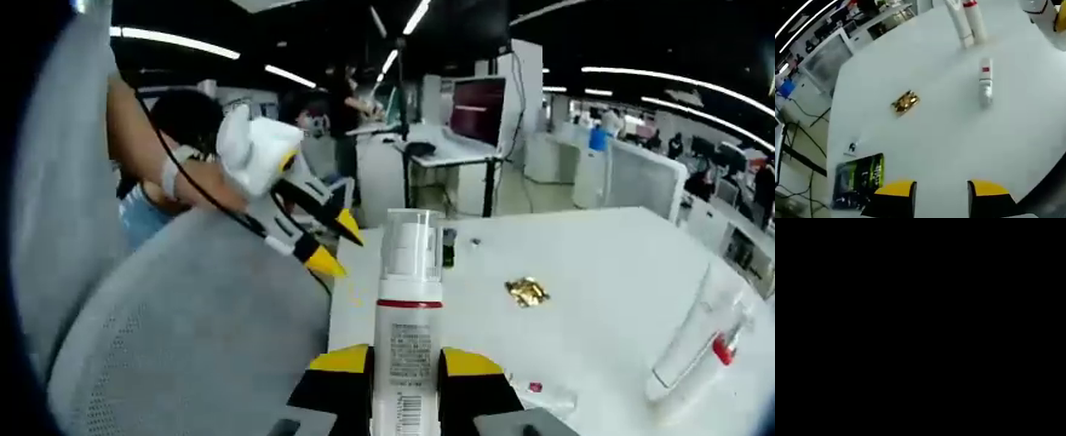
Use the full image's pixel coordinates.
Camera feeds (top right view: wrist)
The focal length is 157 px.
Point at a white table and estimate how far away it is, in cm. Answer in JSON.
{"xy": [940, 126], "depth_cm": 28.6}
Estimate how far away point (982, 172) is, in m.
0.204
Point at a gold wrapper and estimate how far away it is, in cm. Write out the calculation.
Location: (905, 102)
Endpoints: (895, 111), (915, 94)
Span in pixels = √((915 − 895)² + (111 − 94)²) = 26 px
Physical span ≈ 6.2 cm
Depth = focal length × physical span ÷ span in pixels = 157 × 6.2 ÷ 26 = 37.4 cm
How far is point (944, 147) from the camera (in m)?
0.255
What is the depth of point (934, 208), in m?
0.193
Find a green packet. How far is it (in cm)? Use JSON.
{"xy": [857, 180], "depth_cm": 26.7}
